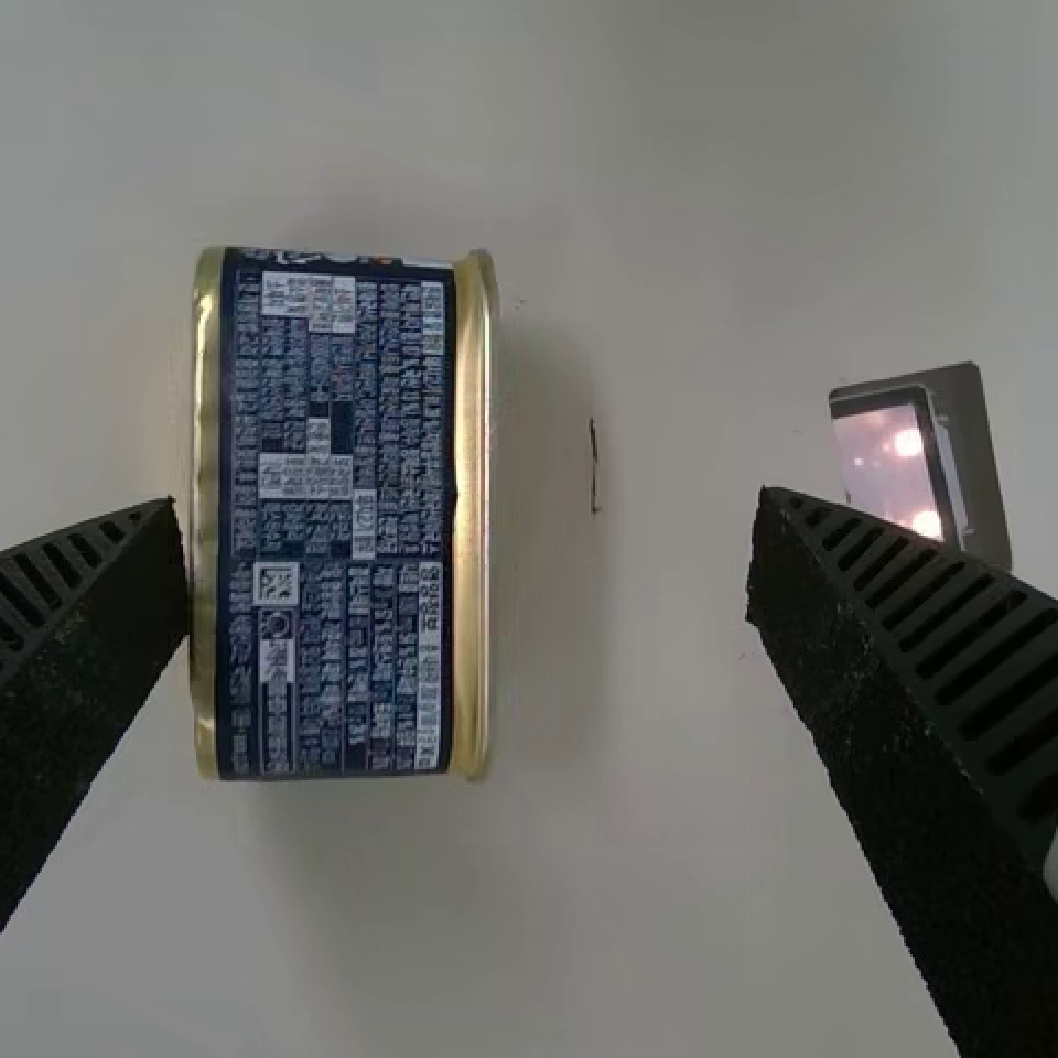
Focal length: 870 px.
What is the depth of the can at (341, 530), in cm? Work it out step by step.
Actual size ≈ 8.9 cm
Opposite edges: (337, 774), (346, 256)
Size in the image = √((346 − 337)² + (774 − 256)²) = 518 px
Depth = focal length × actual size ÷ size in the image = 870 × 8.9 ÷ 518 = 14.9 cm
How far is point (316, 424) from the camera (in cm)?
14.4
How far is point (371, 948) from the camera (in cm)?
20.2
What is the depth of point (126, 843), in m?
0.19
